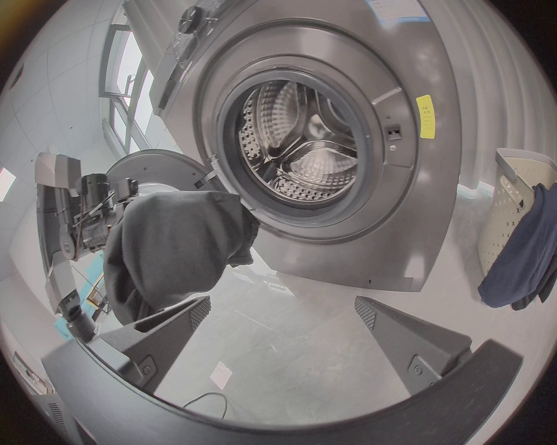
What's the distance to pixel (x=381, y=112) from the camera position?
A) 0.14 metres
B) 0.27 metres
A)
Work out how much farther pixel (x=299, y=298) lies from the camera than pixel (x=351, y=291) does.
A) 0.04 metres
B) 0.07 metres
B)
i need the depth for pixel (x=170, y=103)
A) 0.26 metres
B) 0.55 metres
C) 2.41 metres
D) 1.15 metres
A)
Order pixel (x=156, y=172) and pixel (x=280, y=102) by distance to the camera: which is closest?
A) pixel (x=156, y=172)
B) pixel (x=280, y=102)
A)
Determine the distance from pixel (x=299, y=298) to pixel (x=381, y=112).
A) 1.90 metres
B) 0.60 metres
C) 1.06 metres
B)
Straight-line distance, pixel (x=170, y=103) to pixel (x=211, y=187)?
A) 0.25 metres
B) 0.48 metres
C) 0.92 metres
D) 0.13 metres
A)
